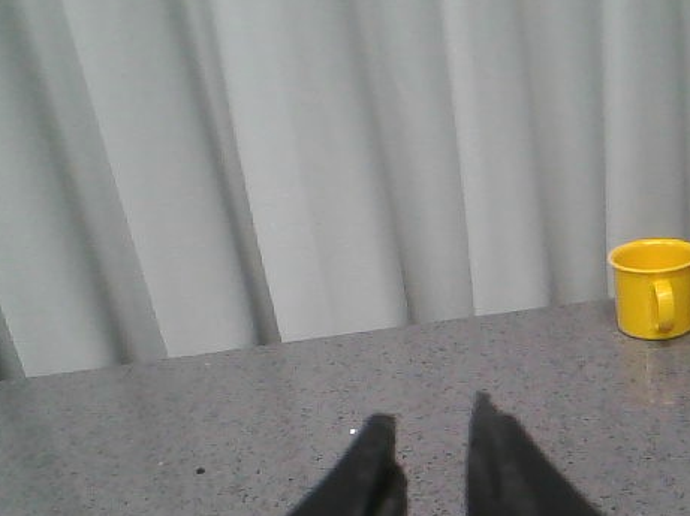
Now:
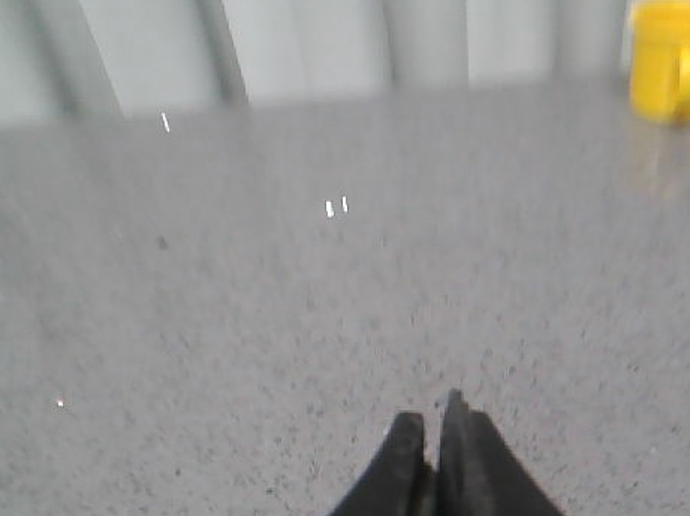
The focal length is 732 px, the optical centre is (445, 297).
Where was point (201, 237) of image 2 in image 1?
[235, 463]
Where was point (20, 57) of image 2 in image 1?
[83, 313]
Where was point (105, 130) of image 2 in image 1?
[152, 373]
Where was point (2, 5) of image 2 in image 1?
[73, 271]
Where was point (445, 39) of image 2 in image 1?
[453, 279]
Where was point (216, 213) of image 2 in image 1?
[250, 440]
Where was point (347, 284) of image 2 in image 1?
hidden
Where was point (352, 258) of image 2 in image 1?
hidden
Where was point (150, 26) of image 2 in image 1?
[199, 282]
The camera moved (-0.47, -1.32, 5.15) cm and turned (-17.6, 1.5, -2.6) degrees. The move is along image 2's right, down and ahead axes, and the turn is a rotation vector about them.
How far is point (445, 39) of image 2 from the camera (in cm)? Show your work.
In image 1: (453, 279)
Lens distortion: small
Corrected for the turn = (453, 279) rotated by (17.6, -1.5, 2.6) degrees = (440, 45)
Disparity in y = 45 - 39 = 6 px, too small to triangulate
Depth by eye ~ 64.3 cm
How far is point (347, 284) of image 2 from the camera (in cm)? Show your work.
In image 1: hidden, so can't triangulate
Depth by eye ~ 45.3 cm
